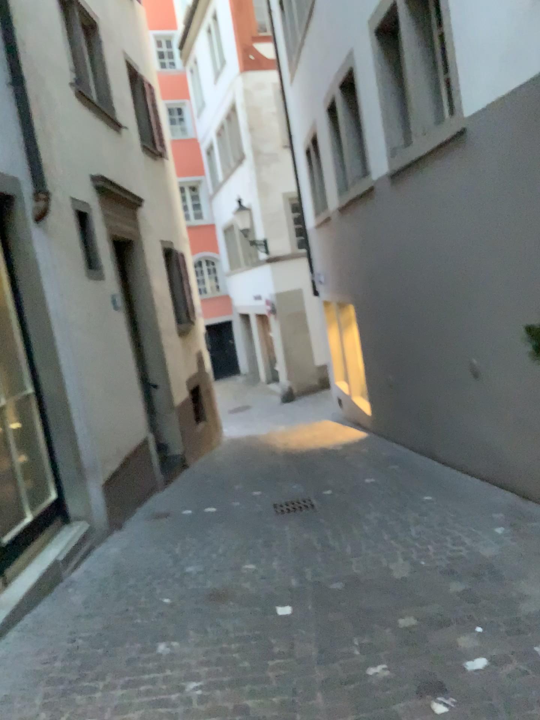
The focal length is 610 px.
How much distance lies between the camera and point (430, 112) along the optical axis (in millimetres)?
4828

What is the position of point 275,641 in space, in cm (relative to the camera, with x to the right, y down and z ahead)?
(3, 140, 293)

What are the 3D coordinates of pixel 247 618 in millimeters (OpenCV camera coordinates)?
(-113, 1423, 3230)

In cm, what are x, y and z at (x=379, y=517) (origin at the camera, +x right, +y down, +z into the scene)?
(85, 126, 462)

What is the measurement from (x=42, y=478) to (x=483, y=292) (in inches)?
143

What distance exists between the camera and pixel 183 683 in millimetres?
2660

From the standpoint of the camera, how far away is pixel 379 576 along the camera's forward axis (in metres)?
3.51

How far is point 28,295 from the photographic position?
15.4 ft

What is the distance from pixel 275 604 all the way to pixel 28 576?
5.81ft

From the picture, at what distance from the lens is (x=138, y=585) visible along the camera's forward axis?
3.94 meters

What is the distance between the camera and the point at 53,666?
2955mm

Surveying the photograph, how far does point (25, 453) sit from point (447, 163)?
3.87 metres

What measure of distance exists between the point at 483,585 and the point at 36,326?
11.9 ft

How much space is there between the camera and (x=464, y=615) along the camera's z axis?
285 centimetres

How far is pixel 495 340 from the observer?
4500mm

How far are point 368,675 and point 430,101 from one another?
13.6 ft

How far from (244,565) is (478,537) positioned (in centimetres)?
153

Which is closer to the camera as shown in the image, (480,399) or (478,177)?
(478,177)

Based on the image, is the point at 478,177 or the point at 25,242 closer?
the point at 478,177

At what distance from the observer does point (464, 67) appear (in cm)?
423
